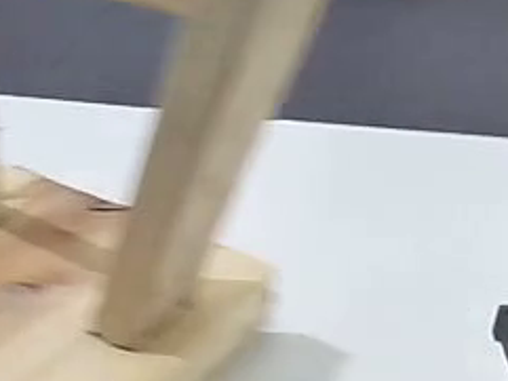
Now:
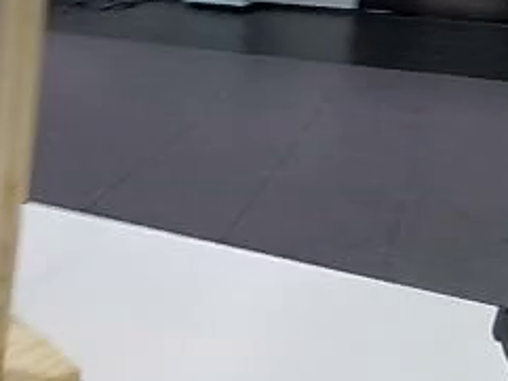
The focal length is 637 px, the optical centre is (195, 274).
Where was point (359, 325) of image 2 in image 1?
out of view
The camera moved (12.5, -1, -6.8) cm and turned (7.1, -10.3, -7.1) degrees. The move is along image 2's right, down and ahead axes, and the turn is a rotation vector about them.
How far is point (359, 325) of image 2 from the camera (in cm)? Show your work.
Match in image 1: out of view, so can't triangulate
Depth by eye ≈ 36.4 cm
